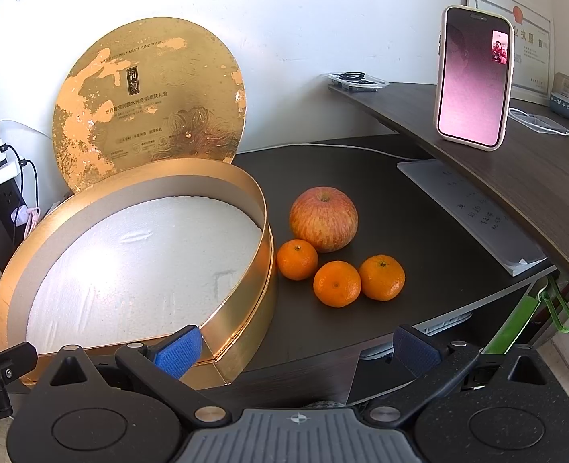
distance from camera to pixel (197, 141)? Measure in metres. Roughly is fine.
0.45 metres
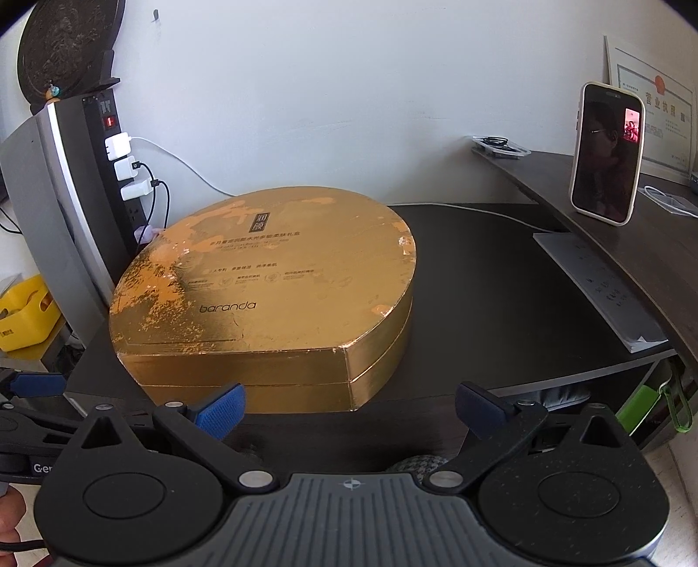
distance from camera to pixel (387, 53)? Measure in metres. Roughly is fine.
0.49 metres
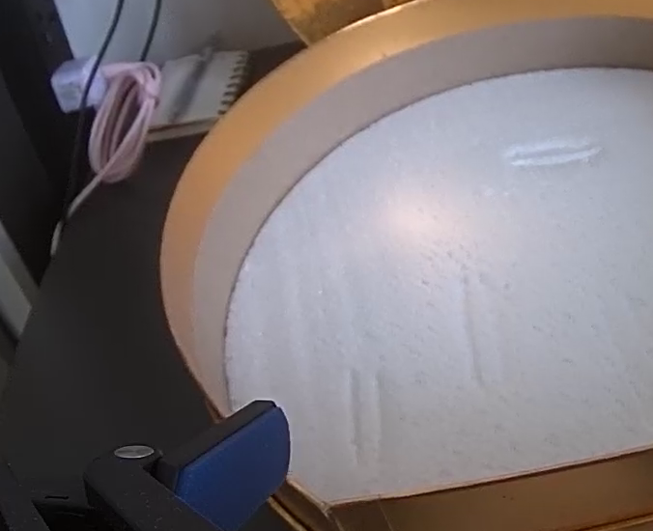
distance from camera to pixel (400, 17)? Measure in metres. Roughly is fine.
0.40 metres
